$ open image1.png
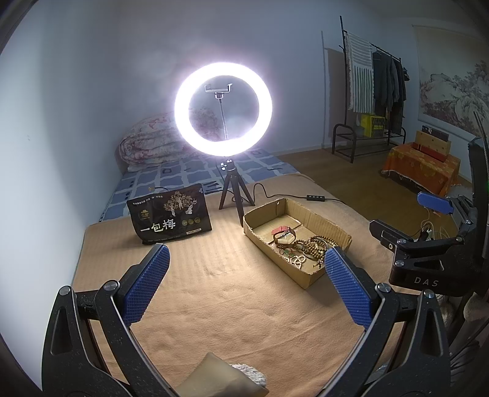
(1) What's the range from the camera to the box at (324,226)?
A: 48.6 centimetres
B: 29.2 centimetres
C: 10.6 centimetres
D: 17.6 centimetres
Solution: A: 48.6 centimetres
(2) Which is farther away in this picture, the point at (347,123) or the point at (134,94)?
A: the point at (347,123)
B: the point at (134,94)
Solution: A: the point at (347,123)
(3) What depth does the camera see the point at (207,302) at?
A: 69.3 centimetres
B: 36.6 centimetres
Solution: B: 36.6 centimetres
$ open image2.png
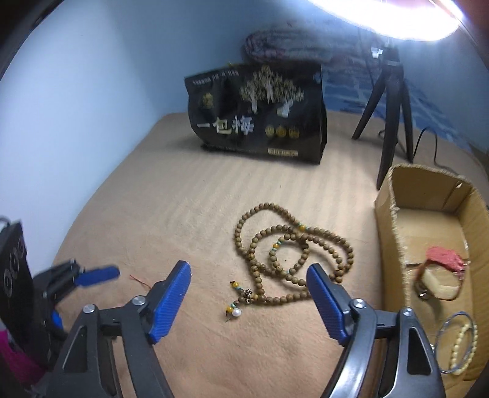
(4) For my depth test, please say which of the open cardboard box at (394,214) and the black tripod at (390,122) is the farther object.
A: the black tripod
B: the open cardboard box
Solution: A: the black tripod
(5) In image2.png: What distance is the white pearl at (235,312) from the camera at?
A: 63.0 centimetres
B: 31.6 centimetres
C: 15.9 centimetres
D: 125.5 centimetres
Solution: C: 15.9 centimetres
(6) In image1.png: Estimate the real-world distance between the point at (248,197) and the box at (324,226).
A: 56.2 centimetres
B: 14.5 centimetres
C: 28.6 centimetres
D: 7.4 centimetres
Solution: C: 28.6 centimetres
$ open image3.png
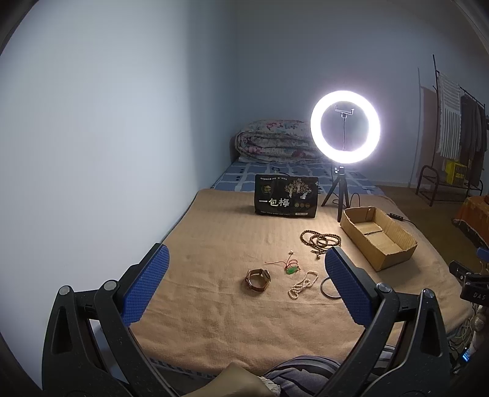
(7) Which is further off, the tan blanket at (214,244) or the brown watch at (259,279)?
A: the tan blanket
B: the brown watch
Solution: A: the tan blanket
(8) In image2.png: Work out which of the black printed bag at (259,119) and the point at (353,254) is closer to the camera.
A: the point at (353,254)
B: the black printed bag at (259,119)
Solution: A: the point at (353,254)
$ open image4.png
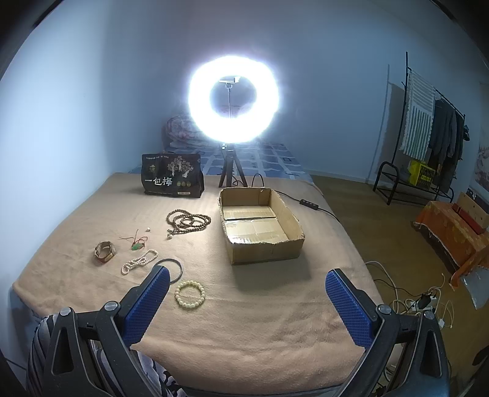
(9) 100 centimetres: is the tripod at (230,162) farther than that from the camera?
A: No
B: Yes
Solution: A: No
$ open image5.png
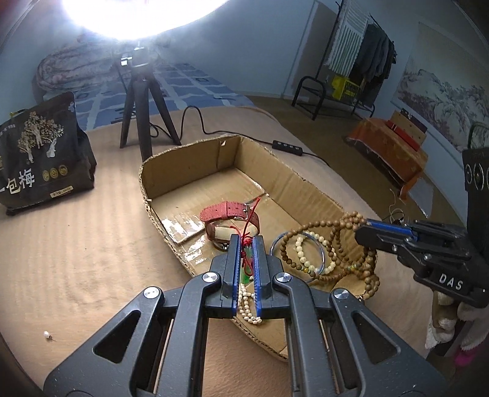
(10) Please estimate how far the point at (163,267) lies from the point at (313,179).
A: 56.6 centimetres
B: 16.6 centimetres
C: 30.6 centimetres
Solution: C: 30.6 centimetres
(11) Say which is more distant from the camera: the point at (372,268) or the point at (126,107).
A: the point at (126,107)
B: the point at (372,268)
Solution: A: the point at (126,107)
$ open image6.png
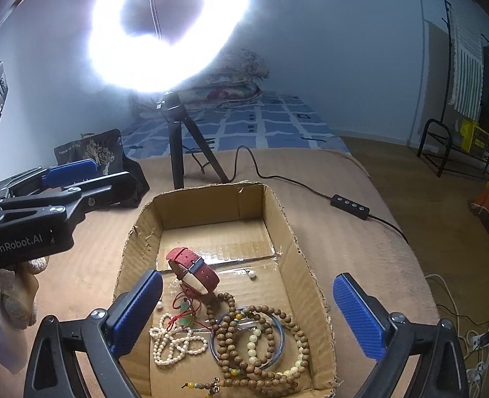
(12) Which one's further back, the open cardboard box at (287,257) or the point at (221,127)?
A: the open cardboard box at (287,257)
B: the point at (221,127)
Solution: B: the point at (221,127)
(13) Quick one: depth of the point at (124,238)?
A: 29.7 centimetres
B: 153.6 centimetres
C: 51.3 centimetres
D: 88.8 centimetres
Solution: A: 29.7 centimetres
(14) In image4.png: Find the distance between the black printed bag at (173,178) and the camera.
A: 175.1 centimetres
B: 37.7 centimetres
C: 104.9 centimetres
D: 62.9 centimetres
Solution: D: 62.9 centimetres
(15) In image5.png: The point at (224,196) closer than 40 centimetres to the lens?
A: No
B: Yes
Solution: B: Yes
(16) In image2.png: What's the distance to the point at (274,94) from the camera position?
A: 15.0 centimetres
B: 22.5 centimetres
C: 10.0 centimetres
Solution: B: 22.5 centimetres
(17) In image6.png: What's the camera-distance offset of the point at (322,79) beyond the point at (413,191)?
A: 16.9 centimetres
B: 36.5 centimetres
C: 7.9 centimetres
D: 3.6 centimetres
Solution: B: 36.5 centimetres
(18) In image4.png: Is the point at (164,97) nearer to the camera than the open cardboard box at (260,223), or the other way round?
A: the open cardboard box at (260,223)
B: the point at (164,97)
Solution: A: the open cardboard box at (260,223)
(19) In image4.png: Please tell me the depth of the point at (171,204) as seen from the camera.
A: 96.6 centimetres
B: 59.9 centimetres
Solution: B: 59.9 centimetres
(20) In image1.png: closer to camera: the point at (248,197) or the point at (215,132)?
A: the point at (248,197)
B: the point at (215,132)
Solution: A: the point at (248,197)
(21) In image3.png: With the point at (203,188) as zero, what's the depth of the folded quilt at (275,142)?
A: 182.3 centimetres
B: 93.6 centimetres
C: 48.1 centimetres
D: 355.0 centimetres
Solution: C: 48.1 centimetres
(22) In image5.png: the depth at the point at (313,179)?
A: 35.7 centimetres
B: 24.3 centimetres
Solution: A: 35.7 centimetres
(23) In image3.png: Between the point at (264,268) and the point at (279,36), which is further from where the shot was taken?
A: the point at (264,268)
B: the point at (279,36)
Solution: B: the point at (279,36)
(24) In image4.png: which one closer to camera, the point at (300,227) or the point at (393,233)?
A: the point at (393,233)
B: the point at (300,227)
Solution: B: the point at (300,227)
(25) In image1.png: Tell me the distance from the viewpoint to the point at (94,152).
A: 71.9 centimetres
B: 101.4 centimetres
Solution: A: 71.9 centimetres
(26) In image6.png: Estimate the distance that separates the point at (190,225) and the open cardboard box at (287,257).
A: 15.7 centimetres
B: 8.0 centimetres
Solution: A: 15.7 centimetres
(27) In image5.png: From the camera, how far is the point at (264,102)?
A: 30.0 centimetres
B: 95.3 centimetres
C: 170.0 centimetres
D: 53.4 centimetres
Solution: C: 170.0 centimetres
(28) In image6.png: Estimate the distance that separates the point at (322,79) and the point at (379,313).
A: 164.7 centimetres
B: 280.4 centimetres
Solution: A: 164.7 centimetres
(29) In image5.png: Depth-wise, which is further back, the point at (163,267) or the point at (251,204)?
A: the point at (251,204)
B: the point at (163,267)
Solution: A: the point at (251,204)
